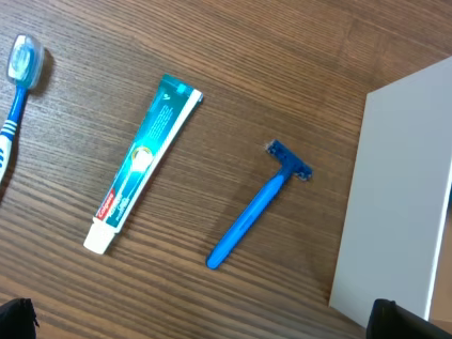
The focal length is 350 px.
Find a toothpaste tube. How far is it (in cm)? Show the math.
Position in the image: (177, 97)
Edge pixels: (99, 253), (184, 84)
Span in the image = √((184 − 99)² + (253 − 84)²) = 189 px
Real span ≈ 14.1 cm
Distance from the camera = focal length × real span ÷ span in the image = 350 × 14.1 ÷ 189 = 26.1 cm
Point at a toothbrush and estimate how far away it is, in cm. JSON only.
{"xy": [26, 59], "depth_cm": 23.5}
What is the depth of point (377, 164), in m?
0.255
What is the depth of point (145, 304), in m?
0.268
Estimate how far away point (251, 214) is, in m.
0.267
